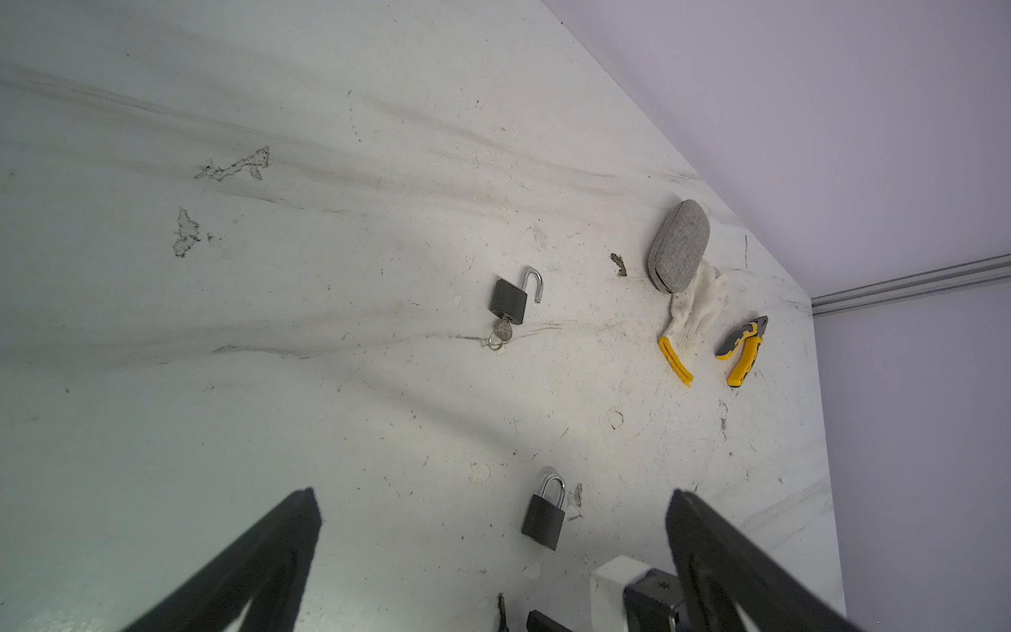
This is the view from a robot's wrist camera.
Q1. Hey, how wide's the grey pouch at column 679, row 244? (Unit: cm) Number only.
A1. 6.5

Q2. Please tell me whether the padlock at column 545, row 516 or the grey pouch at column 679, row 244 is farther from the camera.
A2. grey pouch

